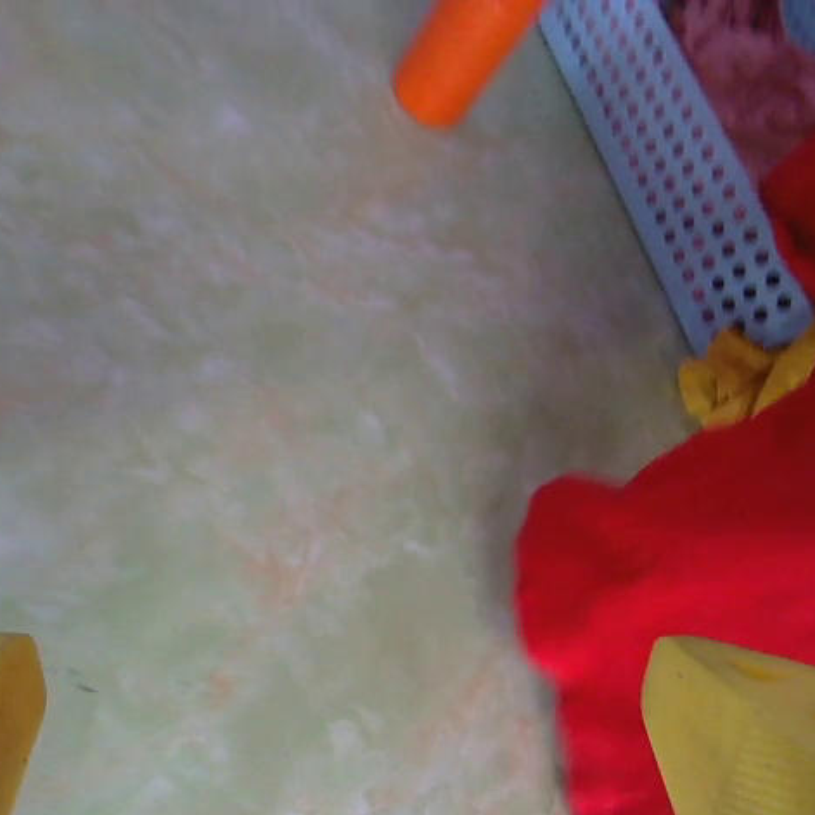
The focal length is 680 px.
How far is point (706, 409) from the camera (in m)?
0.415
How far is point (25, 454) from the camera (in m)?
0.269
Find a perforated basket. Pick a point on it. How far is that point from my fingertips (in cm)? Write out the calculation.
Where the fingertips would meet: pixel (341, 627), depth ≈ 9.5 cm
Perforated basket: pixel (679, 173), depth ≈ 42.7 cm
Forward = object depth − fingertip depth = 42.7 − 9.5 = 33.2 cm
Right of the fingertips ≈ 21.7 cm
Down from the fingertips ≈ -18.2 cm
Distance = √(forward² + right² + down²) = √(33.2² + 21.7² + (-18.2)²) = 43.6 cm
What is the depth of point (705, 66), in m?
0.507
